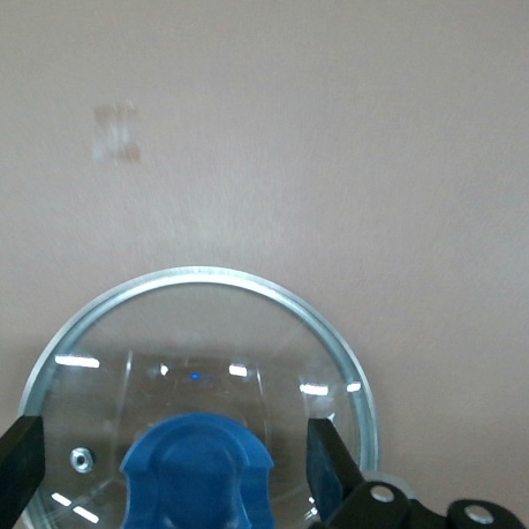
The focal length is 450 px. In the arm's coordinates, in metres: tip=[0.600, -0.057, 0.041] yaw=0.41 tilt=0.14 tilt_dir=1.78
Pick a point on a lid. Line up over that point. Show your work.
Lid: pixel (176, 341)
Where the gripper would land: (177, 420)
Error right in the picture ≈ -0.002 m
Error up in the picture ≈ 0.024 m
Picture right, in the arm's axes = (cos(yaw), sin(yaw)) = (cos(0.41), sin(0.41)) = (0.917, 0.399)
Picture up, in the arm's axes = (-sin(yaw), cos(yaw)) = (-0.399, 0.917)
Move = error right · picture right + error up · picture up = -0.002 · (0.917, 0.399) + 0.024 · (-0.399, 0.917) = (-0.011, 0.021) m
Goal = tip + move = (0.600, -0.057) + (-0.011, 0.021) = (0.589, -0.036) m
Distance to move = √((-0.011)² + 0.021²) = 0.024 m
Already lined up (within 0.02 m)? 0.024 ≥ 0.02, so no
